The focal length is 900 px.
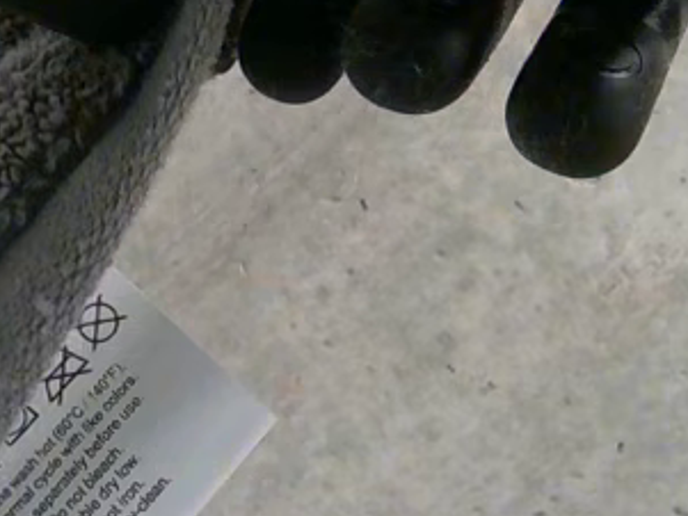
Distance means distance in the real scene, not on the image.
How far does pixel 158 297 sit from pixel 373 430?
0.21 m

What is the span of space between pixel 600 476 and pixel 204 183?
0.39 meters

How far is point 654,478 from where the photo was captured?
665mm

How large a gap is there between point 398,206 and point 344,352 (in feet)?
0.41

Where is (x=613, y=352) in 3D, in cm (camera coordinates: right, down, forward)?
(19.8, 6.9, 68.4)

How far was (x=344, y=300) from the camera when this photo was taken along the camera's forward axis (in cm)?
73.1

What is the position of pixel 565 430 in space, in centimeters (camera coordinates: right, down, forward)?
(16.2, 12.5, 68.2)

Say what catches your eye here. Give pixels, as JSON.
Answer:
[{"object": "white printed care label", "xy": [90, 476]}]

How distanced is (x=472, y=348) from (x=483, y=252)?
75mm

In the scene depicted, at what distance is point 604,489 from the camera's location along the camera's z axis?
2.197ft

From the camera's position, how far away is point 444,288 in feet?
2.35

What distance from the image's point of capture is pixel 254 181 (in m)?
0.76

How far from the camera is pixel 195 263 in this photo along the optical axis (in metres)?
0.76

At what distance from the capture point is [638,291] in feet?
2.26

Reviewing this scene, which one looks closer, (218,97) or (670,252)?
(670,252)

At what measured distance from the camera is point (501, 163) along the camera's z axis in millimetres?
724
